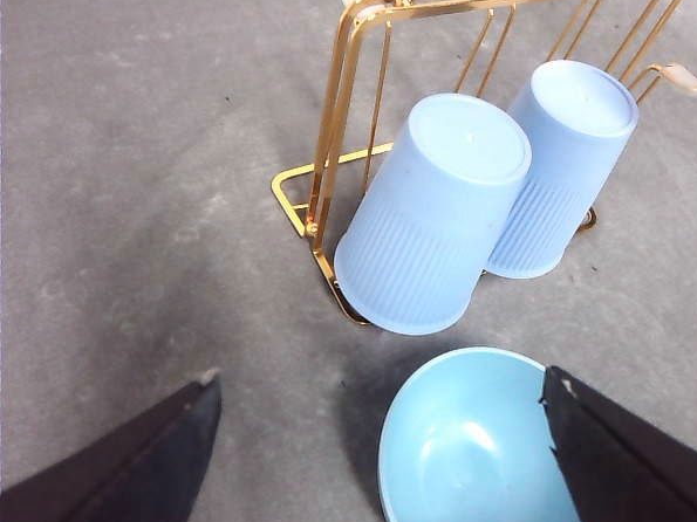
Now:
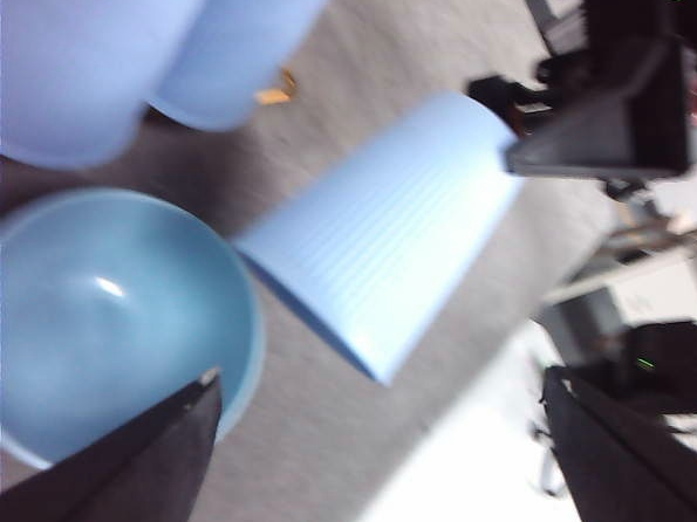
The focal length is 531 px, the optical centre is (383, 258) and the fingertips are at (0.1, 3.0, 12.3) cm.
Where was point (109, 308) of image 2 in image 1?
[475, 451]
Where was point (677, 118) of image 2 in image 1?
out of view
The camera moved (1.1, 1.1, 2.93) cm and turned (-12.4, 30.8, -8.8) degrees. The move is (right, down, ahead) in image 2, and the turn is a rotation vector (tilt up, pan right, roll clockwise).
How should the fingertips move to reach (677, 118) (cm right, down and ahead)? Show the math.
Match in image 1: out of view, so can't triangulate
Estimated depth ≈ 21.5 cm
Right of the camera = (x - centre x) × depth / focal length = (677 - 383) × 21.5 / 531 = 11.9 cm
Down from the camera = (y - centre y) × depth / focal length = (118 - 258) × 21.5 / 531 = -5.7 cm
Offset = (right, down, depth) - fingertips = (11.9, -5.7, 21.5) - (0.1, 3.0, 12.3) = (11.8, -8.7, 9.2) cm
Would closing now pinch that exact spot? no
